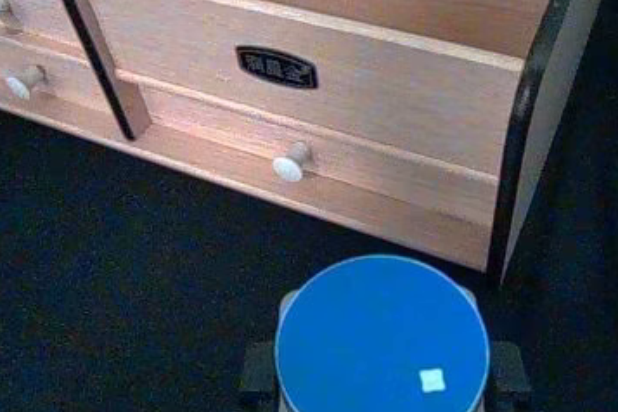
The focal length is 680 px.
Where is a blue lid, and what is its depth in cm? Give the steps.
Position in the image: (402, 386)
Opposite edges: (276, 355), (489, 355)
Size in the image = 489 - 276 = 213 px
True size ≈ 4.1 cm
Distance = focal length · true size / size in the image = 680 · 4.1 / 213 = 13.1 cm
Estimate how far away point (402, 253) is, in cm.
25.6
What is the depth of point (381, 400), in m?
0.127
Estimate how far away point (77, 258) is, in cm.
26.4
